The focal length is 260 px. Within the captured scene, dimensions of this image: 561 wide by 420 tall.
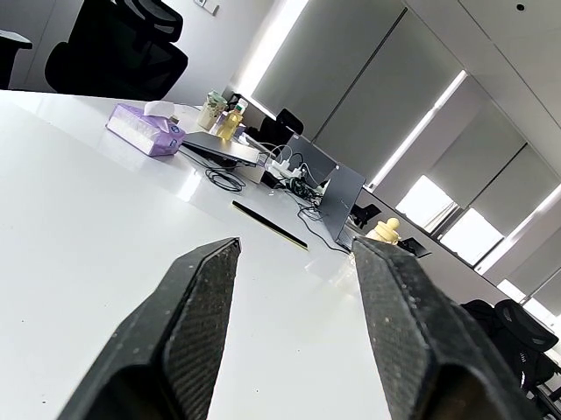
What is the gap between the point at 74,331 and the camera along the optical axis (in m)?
0.190

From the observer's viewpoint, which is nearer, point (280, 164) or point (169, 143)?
point (169, 143)

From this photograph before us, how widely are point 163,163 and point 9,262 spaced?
1.287ft

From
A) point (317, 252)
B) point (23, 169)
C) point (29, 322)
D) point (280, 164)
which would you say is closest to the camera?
point (29, 322)

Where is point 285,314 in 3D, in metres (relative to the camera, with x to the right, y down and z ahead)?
(-0.007, 0.122, 0.373)

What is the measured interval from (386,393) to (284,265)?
438mm

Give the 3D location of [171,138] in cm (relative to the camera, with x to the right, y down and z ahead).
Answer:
(-25.3, -19.0, 56.7)

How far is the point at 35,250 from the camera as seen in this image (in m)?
0.221

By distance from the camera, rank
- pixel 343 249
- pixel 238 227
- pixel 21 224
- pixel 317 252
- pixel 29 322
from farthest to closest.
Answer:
pixel 343 249 → pixel 317 252 → pixel 238 227 → pixel 21 224 → pixel 29 322

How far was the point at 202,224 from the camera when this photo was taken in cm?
43.9

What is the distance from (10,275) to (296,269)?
0.400 metres

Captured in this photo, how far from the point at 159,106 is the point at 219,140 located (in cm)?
39.2

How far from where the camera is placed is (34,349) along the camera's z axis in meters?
0.166

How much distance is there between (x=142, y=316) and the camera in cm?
5.8

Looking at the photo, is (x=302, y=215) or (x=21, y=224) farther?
(x=302, y=215)

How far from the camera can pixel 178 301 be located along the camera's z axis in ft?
0.199

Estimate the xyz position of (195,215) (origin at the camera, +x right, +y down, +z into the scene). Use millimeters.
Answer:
(-160, -20, 447)

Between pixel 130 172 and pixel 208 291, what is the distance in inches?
17.54

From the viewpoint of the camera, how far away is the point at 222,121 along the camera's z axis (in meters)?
1.118

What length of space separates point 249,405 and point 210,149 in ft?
2.205

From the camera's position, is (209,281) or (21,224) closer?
(209,281)

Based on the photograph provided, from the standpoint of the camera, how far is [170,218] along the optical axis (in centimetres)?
39.4

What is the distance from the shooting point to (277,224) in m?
0.691
